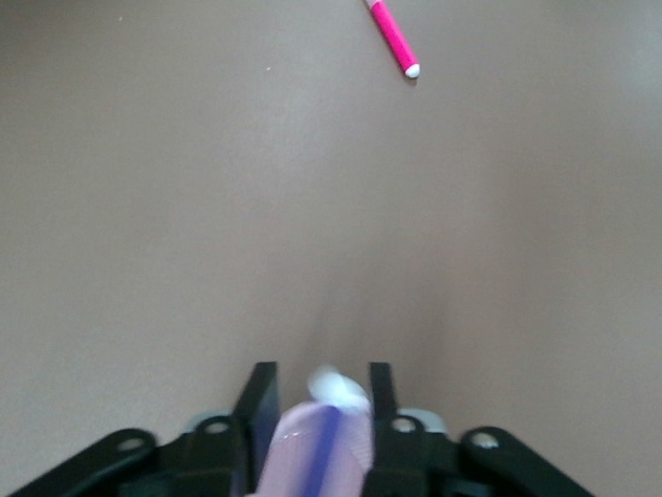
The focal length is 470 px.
Q1. How far must the arm move sideways so the gripper is aligned with the magenta pen at (x=408, y=68)?
Options: right: 6 centimetres | left: 6 centimetres
A1. right: 6 centimetres

Q2. What's the forward offset of the magenta pen at (x=408, y=68) from the fingertips along the tool axis?
Options: 7 centimetres | 58 centimetres | 14 centimetres | 29 centimetres
A2. 29 centimetres

